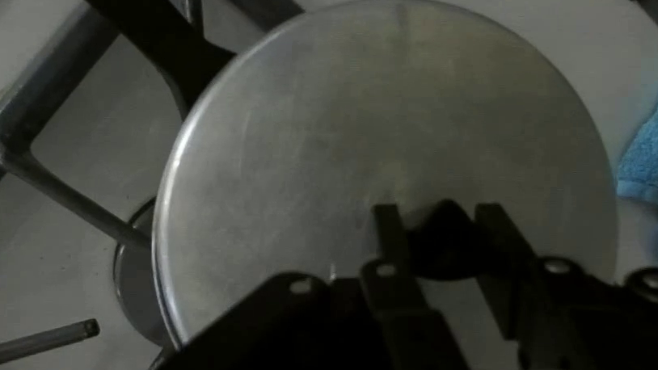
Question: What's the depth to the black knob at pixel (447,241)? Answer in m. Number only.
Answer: 0.165

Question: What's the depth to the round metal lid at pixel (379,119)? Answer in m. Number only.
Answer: 0.178

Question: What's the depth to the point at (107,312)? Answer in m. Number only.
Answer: 0.294

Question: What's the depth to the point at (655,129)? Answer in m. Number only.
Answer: 0.353

